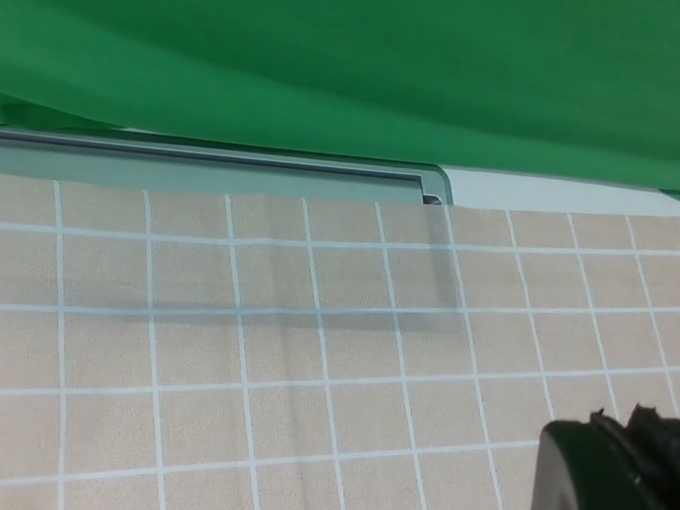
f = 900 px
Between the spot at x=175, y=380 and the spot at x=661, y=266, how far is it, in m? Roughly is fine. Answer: Approximately 0.34 meters.
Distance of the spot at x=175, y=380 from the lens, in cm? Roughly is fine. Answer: About 45 centimeters.
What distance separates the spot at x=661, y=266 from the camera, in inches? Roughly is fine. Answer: It's about 24 inches away.
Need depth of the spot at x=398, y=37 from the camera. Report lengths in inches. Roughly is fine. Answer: About 18 inches.
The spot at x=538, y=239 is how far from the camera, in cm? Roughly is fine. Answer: Estimated at 58 centimeters.
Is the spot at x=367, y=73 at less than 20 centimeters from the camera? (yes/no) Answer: no
